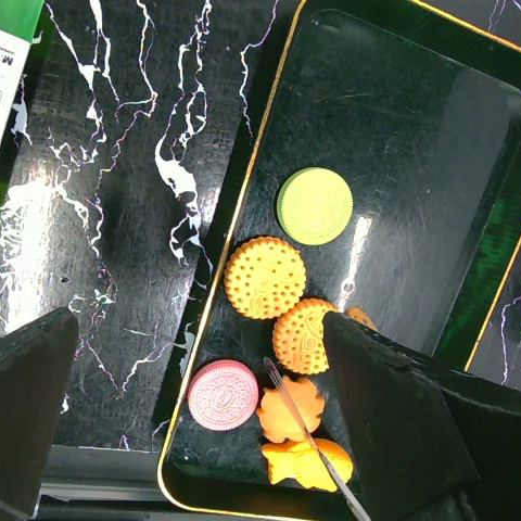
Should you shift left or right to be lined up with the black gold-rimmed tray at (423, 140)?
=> Right
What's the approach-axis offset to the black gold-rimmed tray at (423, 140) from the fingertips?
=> 142 millimetres
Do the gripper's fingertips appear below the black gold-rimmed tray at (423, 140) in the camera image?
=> Yes
